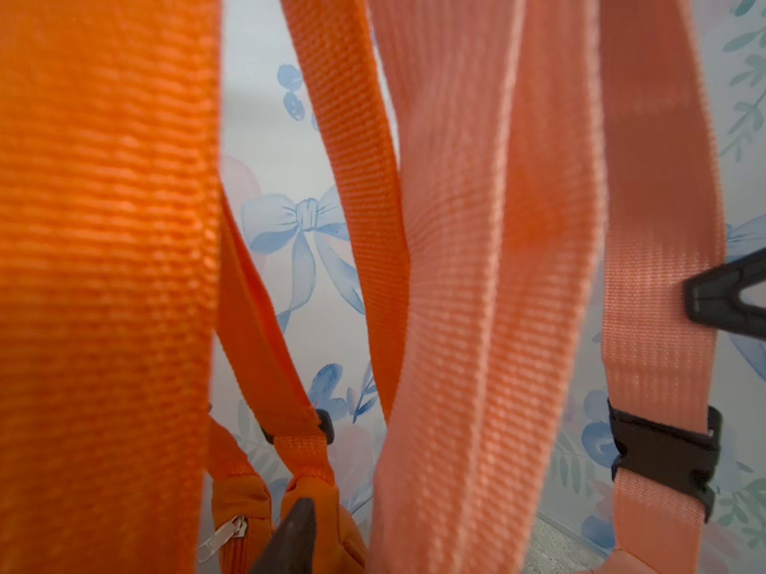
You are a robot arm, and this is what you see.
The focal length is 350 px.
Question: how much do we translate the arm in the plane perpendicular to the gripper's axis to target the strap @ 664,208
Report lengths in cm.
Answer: 11 centimetres right and 6 centimetres up.

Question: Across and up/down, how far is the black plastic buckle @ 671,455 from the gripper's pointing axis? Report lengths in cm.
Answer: 14 centimetres right and 4 centimetres down.

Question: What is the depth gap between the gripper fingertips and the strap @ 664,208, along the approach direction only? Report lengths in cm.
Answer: 7 centimetres.

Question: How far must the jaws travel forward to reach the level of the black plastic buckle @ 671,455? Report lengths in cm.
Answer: 6 centimetres.

